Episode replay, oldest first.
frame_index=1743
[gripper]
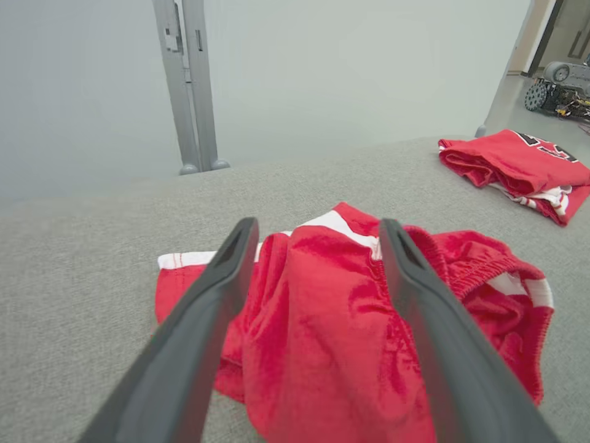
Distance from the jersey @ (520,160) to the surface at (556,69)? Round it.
222 cm.
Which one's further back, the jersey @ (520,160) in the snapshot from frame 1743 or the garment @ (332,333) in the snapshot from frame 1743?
The jersey.
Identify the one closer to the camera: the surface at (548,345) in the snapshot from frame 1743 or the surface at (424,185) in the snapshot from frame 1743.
The surface at (548,345) in the snapshot from frame 1743.
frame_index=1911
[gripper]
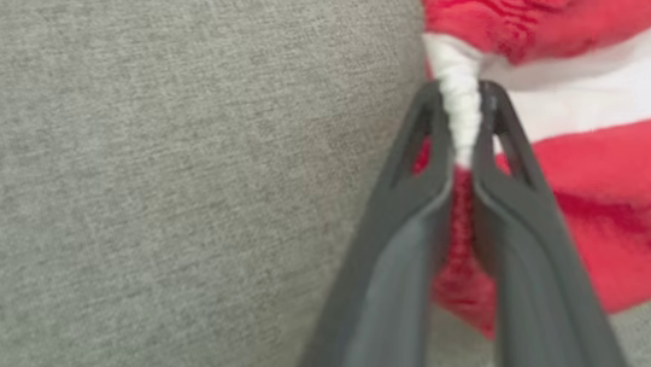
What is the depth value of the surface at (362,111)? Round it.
16 cm.
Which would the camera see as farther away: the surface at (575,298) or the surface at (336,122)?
The surface at (336,122).
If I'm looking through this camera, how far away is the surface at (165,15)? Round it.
16 cm.
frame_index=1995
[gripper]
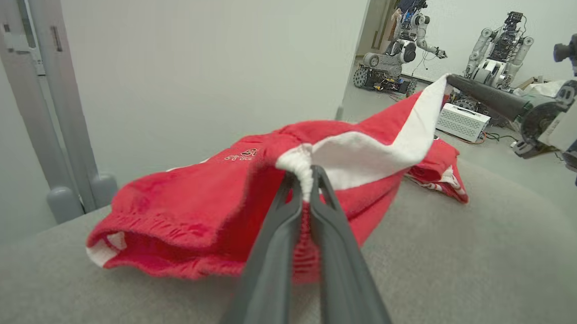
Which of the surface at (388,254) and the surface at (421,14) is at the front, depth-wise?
The surface at (388,254).
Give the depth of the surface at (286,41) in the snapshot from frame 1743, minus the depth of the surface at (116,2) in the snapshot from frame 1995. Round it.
22 cm.
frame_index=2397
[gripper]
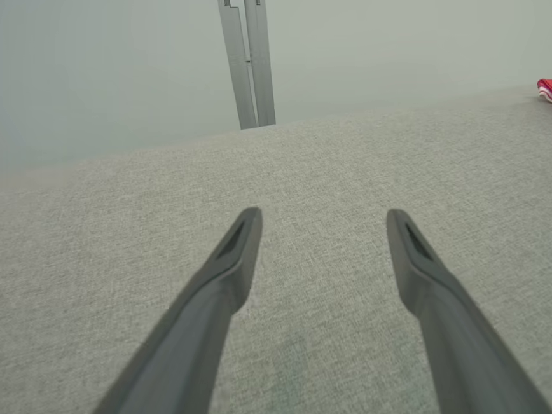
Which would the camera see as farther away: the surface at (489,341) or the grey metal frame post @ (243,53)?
The grey metal frame post @ (243,53).
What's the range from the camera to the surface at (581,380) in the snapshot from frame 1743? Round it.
19 cm.
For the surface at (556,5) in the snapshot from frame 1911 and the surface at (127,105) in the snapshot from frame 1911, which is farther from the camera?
The surface at (127,105) in the snapshot from frame 1911.
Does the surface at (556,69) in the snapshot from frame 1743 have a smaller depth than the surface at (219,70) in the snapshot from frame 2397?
No.
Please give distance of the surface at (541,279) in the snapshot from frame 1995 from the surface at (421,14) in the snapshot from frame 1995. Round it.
255 cm.
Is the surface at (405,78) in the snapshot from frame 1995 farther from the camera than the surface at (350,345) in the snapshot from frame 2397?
Yes.
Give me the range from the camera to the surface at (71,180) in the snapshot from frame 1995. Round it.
45 cm.
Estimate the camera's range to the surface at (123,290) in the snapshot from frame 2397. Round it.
17 cm.
